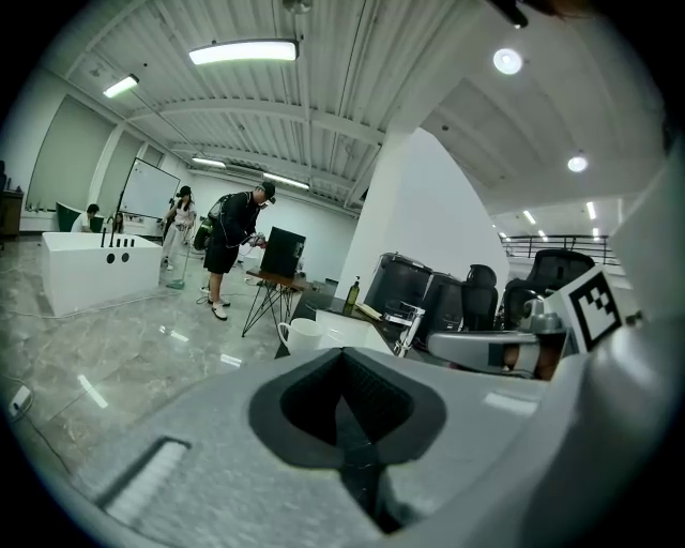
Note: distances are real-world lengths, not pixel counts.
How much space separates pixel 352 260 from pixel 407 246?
1603 millimetres

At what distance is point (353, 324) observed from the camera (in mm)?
789

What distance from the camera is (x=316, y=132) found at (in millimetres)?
2181

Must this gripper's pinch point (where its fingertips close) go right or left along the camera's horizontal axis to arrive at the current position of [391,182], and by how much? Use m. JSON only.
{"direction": "right", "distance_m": 0.473}

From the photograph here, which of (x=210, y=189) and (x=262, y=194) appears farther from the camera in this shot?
(x=210, y=189)

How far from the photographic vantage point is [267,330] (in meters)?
1.917

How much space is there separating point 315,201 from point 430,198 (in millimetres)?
3234

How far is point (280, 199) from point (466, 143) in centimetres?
487.1

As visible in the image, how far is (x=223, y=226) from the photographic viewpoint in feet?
5.085

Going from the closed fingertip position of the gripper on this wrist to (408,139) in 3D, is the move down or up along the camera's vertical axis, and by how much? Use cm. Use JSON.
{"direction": "up", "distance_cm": 150.0}

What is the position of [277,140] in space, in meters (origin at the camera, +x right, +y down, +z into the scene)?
(-1.310, -2.651, 2.610)

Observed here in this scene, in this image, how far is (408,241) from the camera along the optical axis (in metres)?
2.713

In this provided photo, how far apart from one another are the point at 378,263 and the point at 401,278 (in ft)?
1.104

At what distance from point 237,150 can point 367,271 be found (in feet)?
14.906

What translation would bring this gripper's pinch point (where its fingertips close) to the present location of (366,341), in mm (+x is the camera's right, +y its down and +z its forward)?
(112, 299, 654)

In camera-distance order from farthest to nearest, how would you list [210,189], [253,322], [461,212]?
[210,189], [461,212], [253,322]

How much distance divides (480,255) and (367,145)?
3.257 meters

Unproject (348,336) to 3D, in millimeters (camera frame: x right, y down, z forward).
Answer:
(28, 315, 748)

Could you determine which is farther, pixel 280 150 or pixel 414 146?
pixel 280 150

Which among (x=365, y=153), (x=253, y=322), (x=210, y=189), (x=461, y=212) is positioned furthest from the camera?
(x=210, y=189)

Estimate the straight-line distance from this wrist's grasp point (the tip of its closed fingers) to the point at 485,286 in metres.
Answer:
1.417

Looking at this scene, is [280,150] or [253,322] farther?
[280,150]

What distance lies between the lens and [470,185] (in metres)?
2.818

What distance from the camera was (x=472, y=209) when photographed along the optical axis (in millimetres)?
2860

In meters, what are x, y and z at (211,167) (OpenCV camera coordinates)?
(-4.255, -3.385, 3.834)

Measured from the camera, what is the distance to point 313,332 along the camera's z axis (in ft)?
1.300

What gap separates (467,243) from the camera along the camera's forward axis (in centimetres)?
288.6
